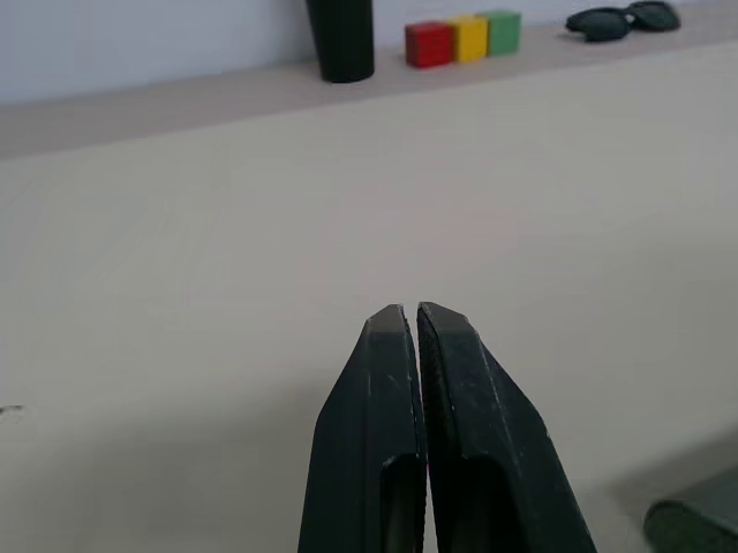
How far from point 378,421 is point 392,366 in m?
0.011

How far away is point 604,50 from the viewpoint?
1.629 ft

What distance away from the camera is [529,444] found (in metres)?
0.062

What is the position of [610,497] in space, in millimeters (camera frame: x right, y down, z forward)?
(67, 61, 125)

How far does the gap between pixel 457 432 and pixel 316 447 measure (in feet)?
0.064

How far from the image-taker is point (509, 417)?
6.4 cm

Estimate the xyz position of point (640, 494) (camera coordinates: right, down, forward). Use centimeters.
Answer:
(7.5, 6.0, 12.5)

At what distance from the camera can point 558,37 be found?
557mm

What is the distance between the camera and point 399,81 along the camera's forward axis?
47.7 centimetres

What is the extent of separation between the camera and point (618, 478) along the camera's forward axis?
12.9 centimetres

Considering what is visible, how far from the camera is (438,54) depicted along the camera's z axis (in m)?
0.498

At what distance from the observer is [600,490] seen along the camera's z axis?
127mm

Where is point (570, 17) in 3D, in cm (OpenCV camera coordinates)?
(23.5, -30.8, 52.9)

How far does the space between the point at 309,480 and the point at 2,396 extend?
17.5 cm

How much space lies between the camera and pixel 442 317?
8.3cm

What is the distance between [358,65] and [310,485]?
0.489 meters
